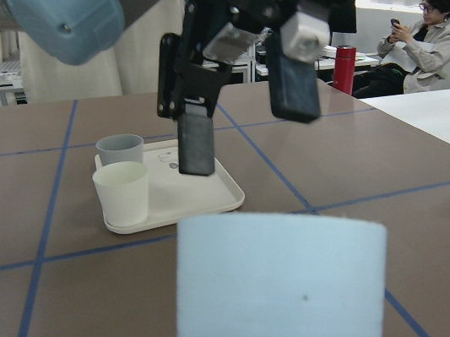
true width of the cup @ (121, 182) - 2.7in.
